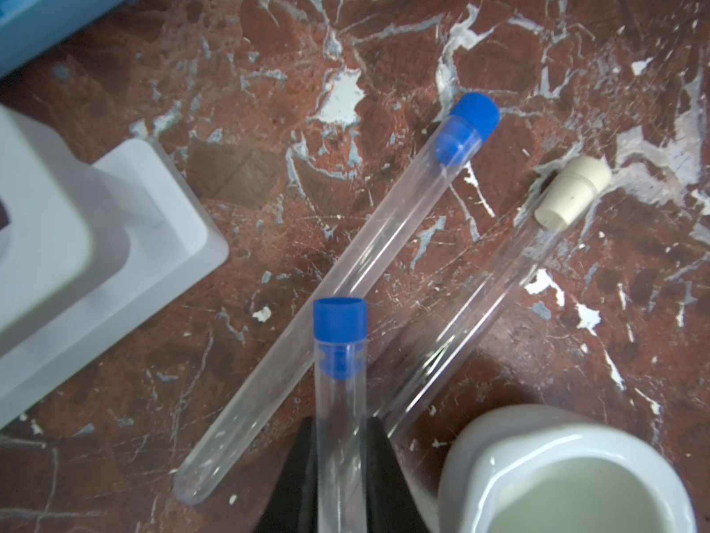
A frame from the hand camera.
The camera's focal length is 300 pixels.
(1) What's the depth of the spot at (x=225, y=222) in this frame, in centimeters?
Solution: 10.5 cm
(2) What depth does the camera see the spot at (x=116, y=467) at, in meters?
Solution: 0.103 m
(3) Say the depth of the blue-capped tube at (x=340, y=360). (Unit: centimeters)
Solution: 8.2 cm
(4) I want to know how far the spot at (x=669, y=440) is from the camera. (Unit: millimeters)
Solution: 129 mm
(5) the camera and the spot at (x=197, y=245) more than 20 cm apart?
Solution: no
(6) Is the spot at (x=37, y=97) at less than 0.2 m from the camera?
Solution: yes
